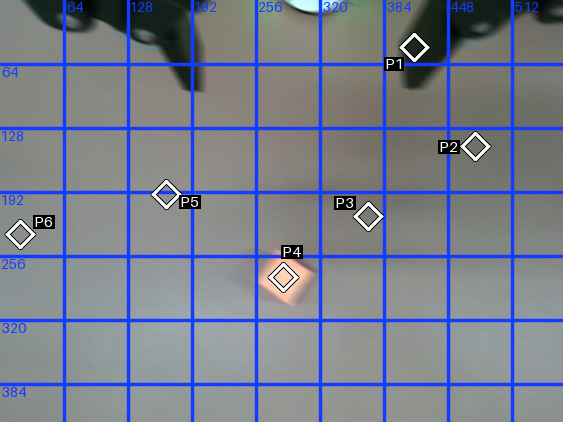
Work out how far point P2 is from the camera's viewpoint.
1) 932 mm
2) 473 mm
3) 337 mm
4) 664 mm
4
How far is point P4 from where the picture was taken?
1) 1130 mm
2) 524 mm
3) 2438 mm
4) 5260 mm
2
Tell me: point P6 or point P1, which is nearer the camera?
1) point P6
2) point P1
2
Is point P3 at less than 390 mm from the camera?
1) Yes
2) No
2
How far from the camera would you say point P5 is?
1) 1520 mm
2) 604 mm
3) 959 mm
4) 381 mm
2
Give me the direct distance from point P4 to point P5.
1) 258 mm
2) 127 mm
1
